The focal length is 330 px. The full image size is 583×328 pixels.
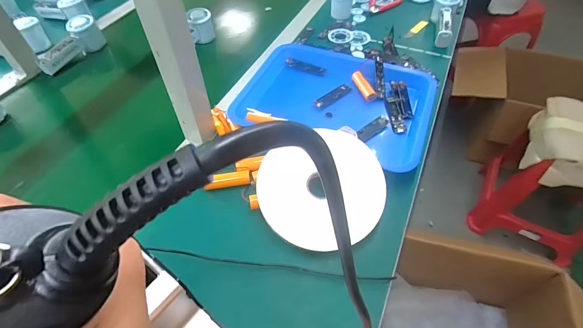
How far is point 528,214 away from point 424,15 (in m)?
0.92

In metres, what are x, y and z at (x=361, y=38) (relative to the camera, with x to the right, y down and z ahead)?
(0.163, -0.292, 0.762)

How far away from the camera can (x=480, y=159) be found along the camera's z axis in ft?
4.54

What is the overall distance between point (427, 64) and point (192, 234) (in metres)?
0.58

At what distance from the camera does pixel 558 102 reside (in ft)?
3.42

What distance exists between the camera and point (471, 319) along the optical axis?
97.4 cm

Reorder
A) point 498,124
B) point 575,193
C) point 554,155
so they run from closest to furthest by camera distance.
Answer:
point 554,155 < point 575,193 < point 498,124

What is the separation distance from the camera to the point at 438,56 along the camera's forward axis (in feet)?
2.35

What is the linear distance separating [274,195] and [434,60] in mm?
497

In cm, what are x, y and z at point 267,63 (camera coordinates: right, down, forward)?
(-5.0, -20.9, 68.1)

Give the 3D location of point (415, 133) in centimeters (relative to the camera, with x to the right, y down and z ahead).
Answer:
(20.8, -5.2, 54.9)

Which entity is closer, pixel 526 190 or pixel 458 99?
pixel 526 190

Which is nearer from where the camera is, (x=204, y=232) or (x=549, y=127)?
(x=204, y=232)

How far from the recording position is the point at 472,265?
102.5 centimetres

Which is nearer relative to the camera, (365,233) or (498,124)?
(365,233)

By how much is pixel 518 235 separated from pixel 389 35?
894mm

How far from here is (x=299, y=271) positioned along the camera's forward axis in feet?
1.38

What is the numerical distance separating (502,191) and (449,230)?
0.68 m

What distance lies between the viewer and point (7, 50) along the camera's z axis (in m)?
0.64

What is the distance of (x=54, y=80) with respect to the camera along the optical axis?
2.401ft

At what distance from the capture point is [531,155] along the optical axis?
1.02 m

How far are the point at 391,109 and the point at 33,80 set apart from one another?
0.75 m

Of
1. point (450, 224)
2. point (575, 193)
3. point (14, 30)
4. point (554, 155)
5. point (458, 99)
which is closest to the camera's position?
point (14, 30)
